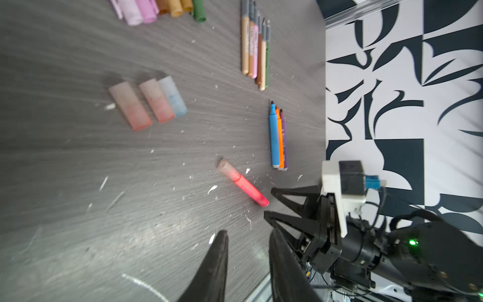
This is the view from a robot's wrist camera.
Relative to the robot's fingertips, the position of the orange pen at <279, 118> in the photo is higher.
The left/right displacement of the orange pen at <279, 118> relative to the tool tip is 7cm to the right.
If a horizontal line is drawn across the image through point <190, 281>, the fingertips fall above it.
